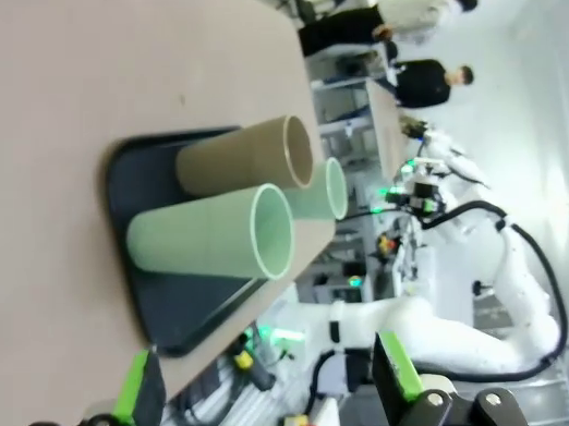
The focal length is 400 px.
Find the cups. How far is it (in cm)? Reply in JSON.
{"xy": [206, 236], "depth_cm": 35.3}
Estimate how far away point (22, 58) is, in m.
0.320
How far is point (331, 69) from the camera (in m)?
3.986
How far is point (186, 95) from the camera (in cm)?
54.1
